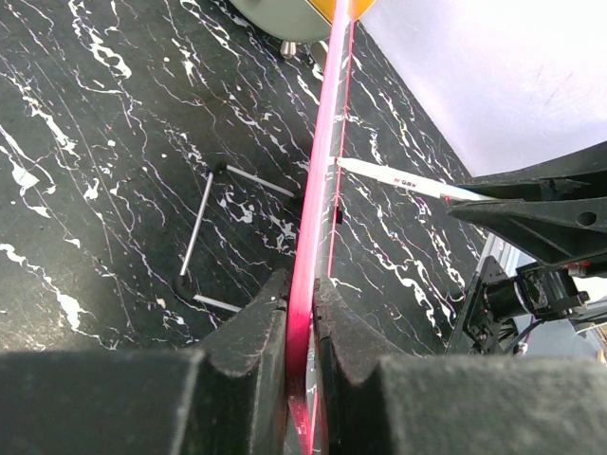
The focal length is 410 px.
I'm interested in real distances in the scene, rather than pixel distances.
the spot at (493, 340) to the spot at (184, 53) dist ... 23.6 inches
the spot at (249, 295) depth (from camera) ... 15.8 inches
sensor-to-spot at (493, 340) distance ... 25.0 inches
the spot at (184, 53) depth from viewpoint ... 18.5 inches
